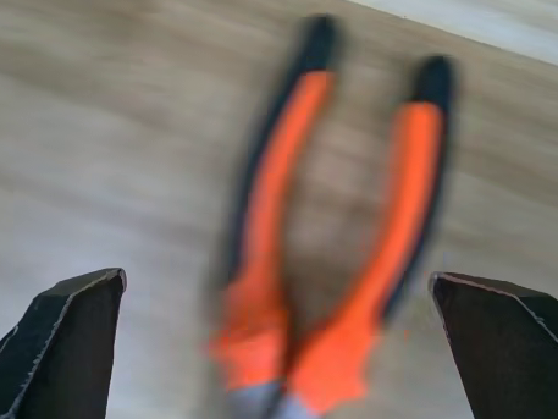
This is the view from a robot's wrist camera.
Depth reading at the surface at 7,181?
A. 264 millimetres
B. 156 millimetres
B.
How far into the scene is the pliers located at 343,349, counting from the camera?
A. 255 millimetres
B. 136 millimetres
B.
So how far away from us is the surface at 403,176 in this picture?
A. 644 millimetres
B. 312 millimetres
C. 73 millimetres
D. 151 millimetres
D.
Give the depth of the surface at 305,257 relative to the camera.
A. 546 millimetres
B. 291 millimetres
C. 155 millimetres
C.
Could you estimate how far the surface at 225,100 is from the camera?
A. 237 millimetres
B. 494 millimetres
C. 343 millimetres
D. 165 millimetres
D.
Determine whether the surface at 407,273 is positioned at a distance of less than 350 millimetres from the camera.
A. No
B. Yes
B.
